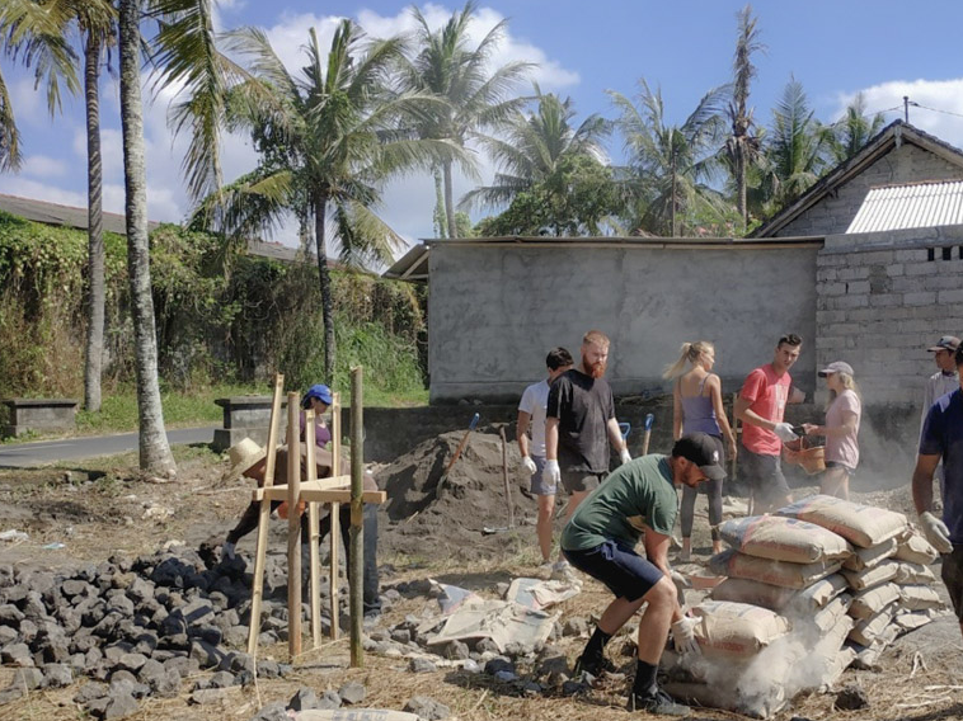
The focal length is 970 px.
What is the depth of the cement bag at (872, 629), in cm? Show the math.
Edges: (849, 635), (895, 608)
Physical size ≈ 29.9 cm
Apparent size = √((895 − 849)² + (635 − 608)²) = 53 px
Distance = focal length × physical size ÷ apparent size = 970 × 29.9 ÷ 53 = 547.2 cm
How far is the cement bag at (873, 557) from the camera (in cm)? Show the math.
Edges: (842, 566), (898, 544)
Physical size ≈ 33.5 cm
Apparent size = √((898 − 842)² + (566 − 544)²) = 60 px
Distance = focal length × physical size ÷ apparent size = 970 × 33.5 ÷ 60 = 541.6 cm
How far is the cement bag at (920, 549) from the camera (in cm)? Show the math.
Edges: (898, 544), (939, 555)
Physical size ≈ 25.6 cm
Apparent size = √((939 − 898)² + (555 − 544)²) = 42 px
Distance = focal length × physical size ÷ apparent size = 970 × 25.6 ÷ 42 = 591.2 cm
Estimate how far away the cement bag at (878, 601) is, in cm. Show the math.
Edges: (849, 613), (899, 588)
Physical size ≈ 31.6 cm
Apparent size = √((899 − 849)² + (613 − 588)²) = 56 px
Distance = focal length × physical size ÷ apparent size = 970 × 31.6 ÷ 56 = 547.4 cm
